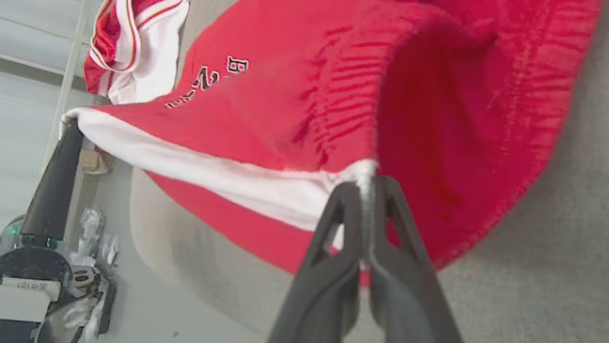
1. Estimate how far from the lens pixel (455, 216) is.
141 mm
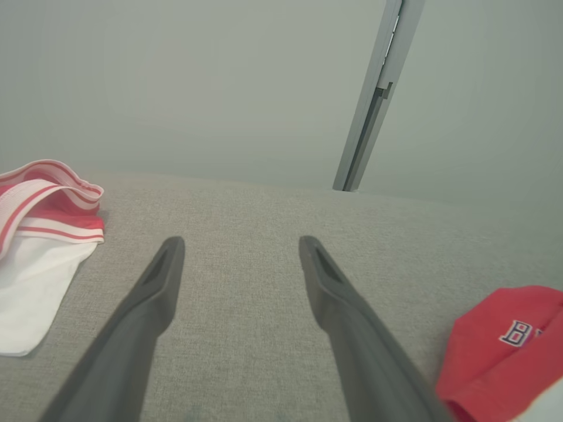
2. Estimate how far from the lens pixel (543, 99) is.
691 mm
